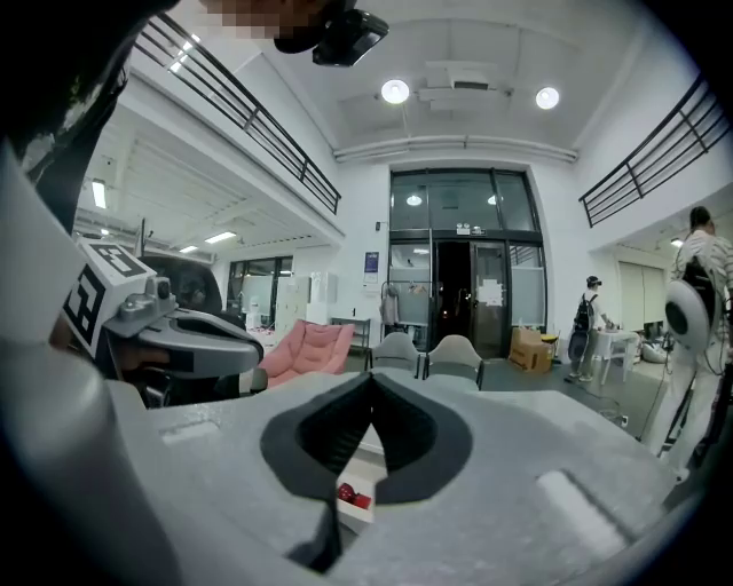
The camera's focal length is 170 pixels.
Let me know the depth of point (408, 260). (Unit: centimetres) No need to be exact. 379
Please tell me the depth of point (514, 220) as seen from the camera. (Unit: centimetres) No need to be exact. 324
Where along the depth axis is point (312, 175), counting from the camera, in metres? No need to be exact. 2.94
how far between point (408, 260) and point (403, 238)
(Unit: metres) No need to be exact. 0.51
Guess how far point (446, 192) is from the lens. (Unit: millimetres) 3724
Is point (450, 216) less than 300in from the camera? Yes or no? yes
